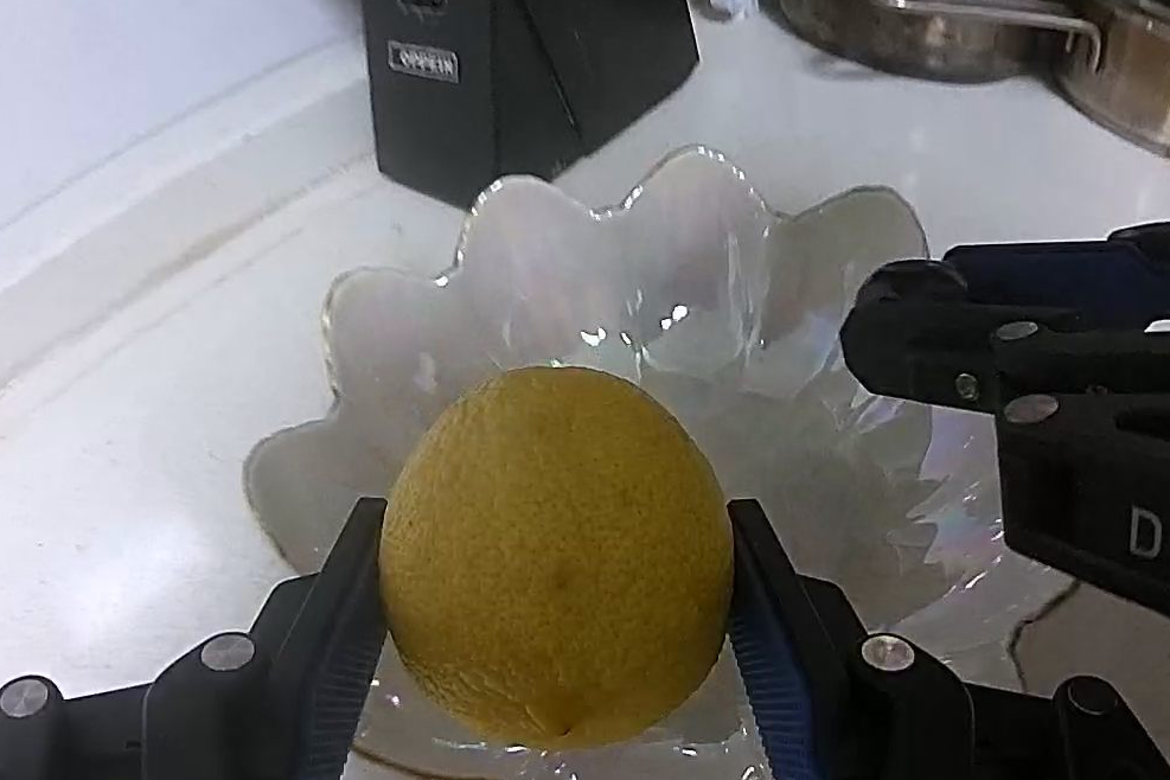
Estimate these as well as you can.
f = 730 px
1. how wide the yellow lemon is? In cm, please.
Close to 4.9 centimeters.
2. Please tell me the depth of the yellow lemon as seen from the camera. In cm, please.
It's roughly 8.9 centimeters from the lens.
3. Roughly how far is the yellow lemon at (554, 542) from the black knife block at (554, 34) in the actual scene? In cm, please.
Around 24.7 centimeters.
